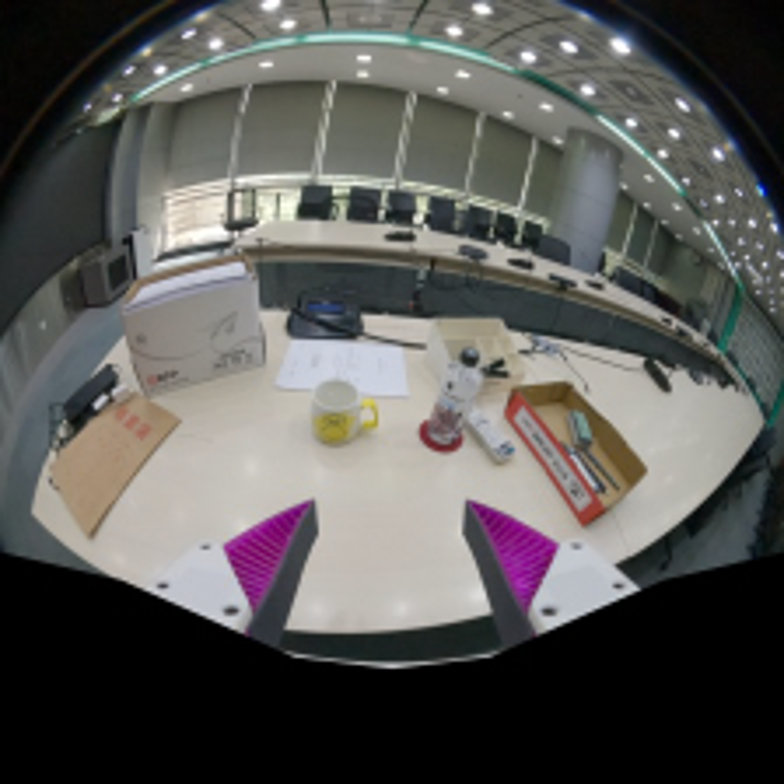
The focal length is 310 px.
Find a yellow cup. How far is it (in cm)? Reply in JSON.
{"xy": [337, 411], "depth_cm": 48.5}
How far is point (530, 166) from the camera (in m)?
4.495
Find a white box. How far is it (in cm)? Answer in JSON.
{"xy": [190, 323], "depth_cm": 50.1}
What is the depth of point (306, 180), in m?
3.932
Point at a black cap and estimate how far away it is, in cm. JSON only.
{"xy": [470, 358], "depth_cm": 46.3}
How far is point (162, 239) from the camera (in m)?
3.536
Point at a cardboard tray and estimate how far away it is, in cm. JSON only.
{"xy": [614, 453], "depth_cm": 58.9}
